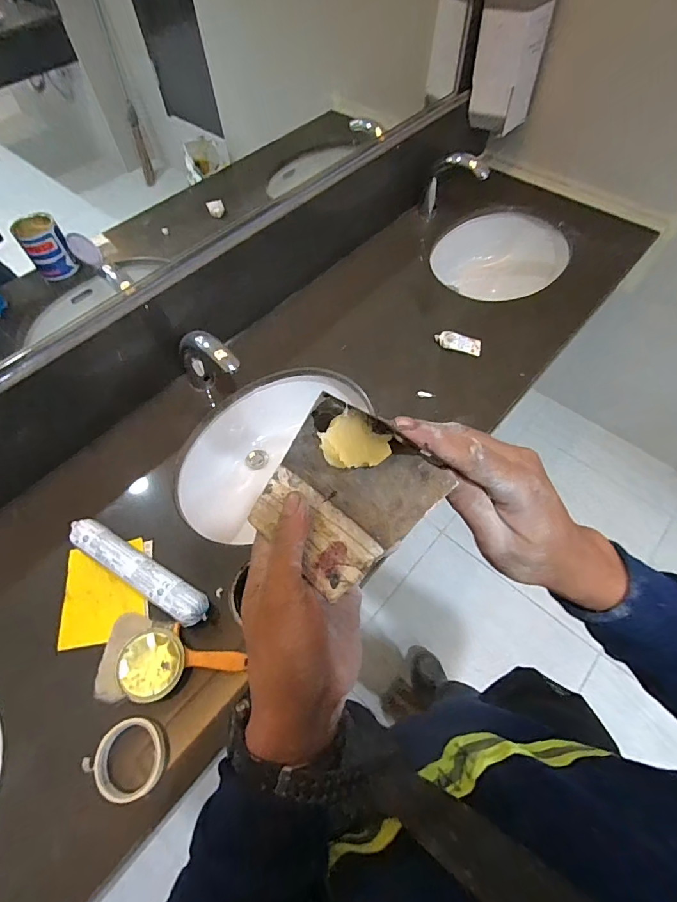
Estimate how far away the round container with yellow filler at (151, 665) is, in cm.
63.5
